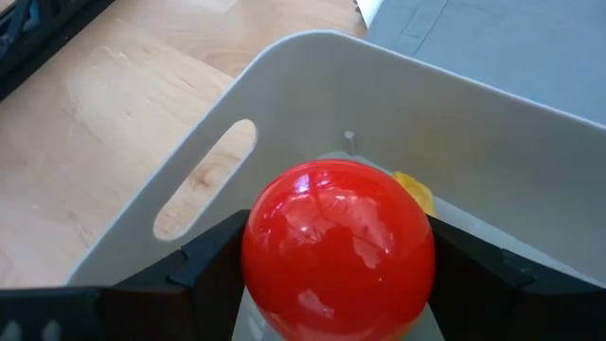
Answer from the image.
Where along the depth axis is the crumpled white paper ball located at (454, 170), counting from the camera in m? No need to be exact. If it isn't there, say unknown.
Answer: unknown
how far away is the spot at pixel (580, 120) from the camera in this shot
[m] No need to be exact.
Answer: Roughly 0.08m.
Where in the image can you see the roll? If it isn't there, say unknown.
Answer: unknown
